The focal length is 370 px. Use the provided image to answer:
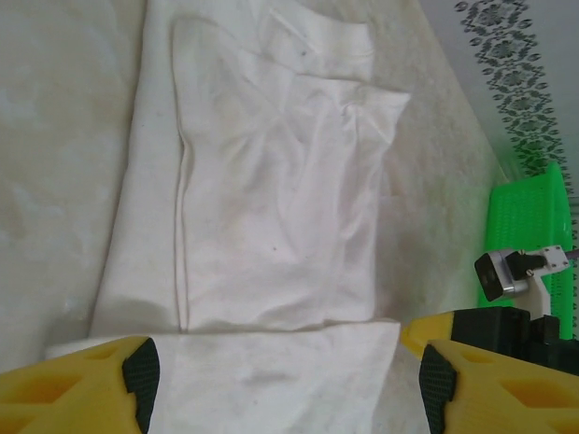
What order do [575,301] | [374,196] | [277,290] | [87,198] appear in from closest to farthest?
1. [87,198]
2. [277,290]
3. [374,196]
4. [575,301]

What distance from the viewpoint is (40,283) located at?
6.00 inches

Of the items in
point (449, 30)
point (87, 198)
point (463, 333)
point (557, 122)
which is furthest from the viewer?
point (557, 122)

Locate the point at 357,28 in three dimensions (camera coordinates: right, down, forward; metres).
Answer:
(0.060, -0.166, 0.324)

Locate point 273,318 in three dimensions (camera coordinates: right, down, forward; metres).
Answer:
(-0.011, 0.067, 0.241)

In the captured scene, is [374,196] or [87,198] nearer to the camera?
[87,198]

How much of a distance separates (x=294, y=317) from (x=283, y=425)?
7.1 centimetres

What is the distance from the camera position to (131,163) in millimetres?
183

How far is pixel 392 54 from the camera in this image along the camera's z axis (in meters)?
0.401

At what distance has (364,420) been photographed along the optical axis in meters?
0.296

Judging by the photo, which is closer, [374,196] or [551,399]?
[551,399]

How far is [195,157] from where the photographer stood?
8.27 inches

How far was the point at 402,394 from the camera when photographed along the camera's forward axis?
1.266 ft

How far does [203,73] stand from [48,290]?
0.468ft

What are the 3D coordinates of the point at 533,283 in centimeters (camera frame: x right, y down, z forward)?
(20.7, 5.6, 30.9)

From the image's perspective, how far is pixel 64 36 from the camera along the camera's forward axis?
16.4cm

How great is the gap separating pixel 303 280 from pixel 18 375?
0.203 metres

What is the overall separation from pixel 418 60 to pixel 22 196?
1.458ft

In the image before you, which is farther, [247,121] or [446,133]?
[446,133]

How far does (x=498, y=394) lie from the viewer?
6.4 centimetres

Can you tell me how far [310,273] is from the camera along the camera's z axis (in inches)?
10.59

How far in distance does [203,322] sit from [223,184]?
0.082 metres

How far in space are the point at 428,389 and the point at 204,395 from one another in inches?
6.09
